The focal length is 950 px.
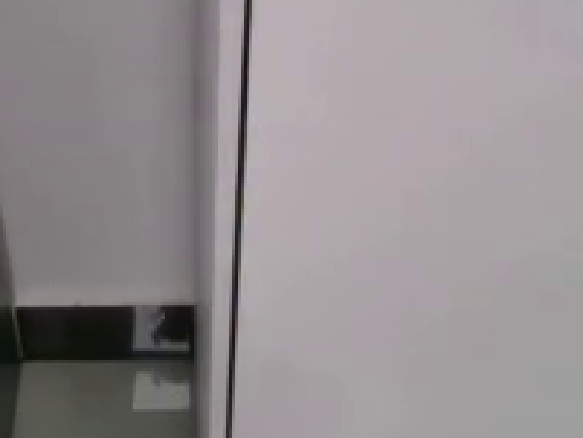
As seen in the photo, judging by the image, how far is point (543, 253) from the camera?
0.41 meters

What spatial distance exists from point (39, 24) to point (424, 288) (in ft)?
1.03

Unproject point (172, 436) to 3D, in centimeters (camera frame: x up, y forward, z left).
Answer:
(-17.1, 74.4, 9.5)

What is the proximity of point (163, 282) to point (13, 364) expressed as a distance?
0.14 m

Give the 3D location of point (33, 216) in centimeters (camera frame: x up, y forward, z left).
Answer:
(0.2, 69.2, 19.3)

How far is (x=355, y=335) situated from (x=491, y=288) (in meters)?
0.06

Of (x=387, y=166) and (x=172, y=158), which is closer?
(x=387, y=166)

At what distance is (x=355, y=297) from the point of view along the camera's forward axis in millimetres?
422

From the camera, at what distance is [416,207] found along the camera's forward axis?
388mm

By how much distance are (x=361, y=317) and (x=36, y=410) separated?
412mm

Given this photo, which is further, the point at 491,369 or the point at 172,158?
the point at 172,158

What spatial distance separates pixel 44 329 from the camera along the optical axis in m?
0.77

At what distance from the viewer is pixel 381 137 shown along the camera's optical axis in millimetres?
362

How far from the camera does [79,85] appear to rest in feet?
2.03

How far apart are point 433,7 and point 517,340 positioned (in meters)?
0.19

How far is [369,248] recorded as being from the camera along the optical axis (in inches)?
15.82

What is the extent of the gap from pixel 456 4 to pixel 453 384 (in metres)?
0.21

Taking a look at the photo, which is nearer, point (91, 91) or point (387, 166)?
point (387, 166)

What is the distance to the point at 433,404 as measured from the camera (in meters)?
0.48

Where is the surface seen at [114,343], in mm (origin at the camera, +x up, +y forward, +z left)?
(-104, 783, 149)

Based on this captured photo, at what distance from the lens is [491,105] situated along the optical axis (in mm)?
357
